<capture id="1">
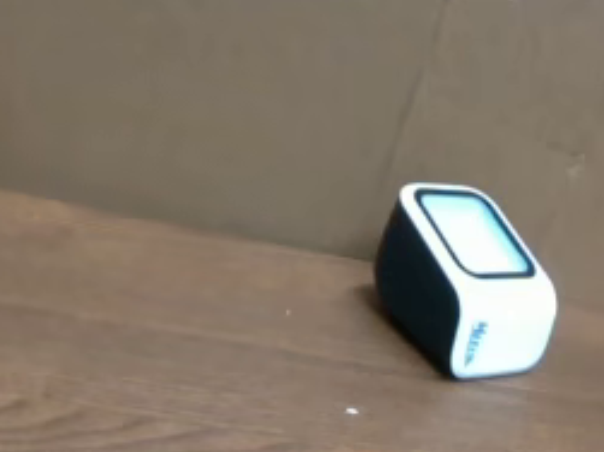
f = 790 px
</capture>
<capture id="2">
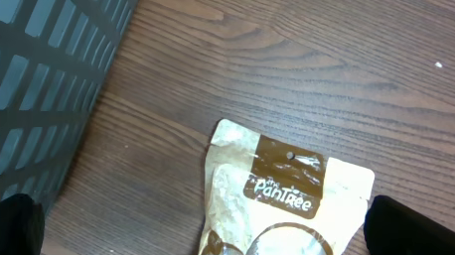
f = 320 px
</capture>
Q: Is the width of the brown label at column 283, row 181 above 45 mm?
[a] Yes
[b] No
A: [a]
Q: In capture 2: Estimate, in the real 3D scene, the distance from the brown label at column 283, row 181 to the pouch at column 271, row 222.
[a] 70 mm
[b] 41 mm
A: [b]
